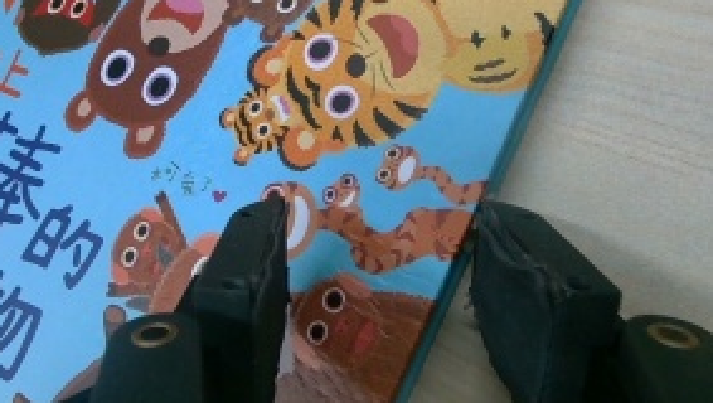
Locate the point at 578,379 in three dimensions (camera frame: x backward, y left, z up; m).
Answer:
(-0.071, -0.029, -0.023)

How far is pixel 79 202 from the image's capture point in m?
0.139

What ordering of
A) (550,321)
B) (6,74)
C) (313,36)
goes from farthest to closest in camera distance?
(6,74) → (313,36) → (550,321)

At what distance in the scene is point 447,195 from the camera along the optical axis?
10.7cm

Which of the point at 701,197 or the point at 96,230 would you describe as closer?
the point at 701,197

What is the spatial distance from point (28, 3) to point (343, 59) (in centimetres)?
11.8

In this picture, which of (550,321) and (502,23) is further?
(502,23)

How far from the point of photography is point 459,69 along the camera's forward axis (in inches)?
4.52

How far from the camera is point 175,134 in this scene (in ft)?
0.442

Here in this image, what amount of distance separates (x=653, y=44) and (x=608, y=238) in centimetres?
4.4

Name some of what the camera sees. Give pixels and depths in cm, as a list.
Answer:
- book [180, 66]: 14.1 cm

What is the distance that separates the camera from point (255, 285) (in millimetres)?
71

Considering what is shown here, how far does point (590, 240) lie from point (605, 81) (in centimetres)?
3.5

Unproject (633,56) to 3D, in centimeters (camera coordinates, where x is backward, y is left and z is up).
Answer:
(-12.0, -5.9, 3.1)

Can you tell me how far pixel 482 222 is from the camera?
0.323ft

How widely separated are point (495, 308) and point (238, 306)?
0.040m

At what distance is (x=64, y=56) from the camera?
15.8cm

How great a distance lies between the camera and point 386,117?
11.7 cm
